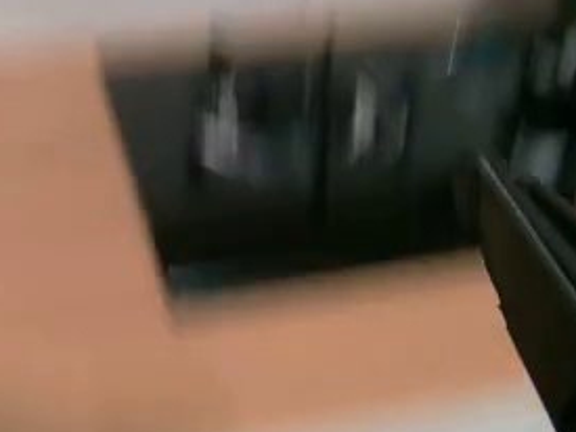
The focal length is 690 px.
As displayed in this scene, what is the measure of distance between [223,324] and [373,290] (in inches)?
4.36

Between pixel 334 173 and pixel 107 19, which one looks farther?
pixel 107 19

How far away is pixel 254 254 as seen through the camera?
0.504 meters

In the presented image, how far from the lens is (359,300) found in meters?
0.483

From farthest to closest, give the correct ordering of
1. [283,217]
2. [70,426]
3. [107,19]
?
[107,19], [283,217], [70,426]

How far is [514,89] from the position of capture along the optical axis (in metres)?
0.730

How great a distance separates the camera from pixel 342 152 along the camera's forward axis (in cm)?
61.7

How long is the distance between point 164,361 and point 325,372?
0.099 m

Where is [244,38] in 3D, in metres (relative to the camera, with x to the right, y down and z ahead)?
(-0.053, -0.206, 0.793)

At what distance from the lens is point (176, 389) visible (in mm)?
405

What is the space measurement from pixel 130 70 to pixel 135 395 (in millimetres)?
415

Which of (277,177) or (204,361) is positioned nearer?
(204,361)

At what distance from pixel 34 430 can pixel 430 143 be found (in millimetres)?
426

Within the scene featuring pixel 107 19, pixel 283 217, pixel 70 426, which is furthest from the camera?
pixel 107 19

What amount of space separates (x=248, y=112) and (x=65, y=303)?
0.894ft

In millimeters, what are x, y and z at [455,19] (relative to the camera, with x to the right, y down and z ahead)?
(203, -245, 895)

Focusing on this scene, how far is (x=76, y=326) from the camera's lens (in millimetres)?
427

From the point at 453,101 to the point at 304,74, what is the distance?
0.481 ft

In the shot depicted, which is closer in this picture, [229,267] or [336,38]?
[229,267]

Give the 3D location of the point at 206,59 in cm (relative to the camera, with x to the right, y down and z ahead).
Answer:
(-9.1, -17.1, 74.3)

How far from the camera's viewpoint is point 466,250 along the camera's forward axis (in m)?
0.533

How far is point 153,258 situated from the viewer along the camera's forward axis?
0.486 metres

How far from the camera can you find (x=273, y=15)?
2.879ft
